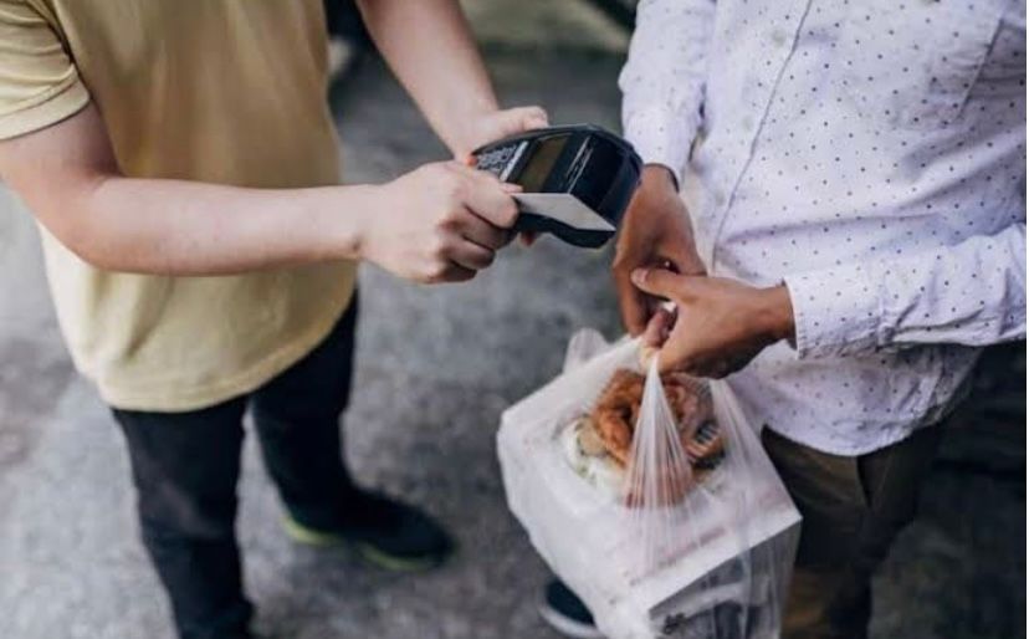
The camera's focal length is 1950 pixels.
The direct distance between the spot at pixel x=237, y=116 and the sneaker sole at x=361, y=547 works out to 0.9 metres.
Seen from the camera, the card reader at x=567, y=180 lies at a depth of 1.8 metres.
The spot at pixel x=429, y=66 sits 2.2 metres from the camera.
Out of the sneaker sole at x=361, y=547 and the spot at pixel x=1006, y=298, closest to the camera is the spot at pixel x=1006, y=298.
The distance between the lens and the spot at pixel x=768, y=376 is 2.1 metres.
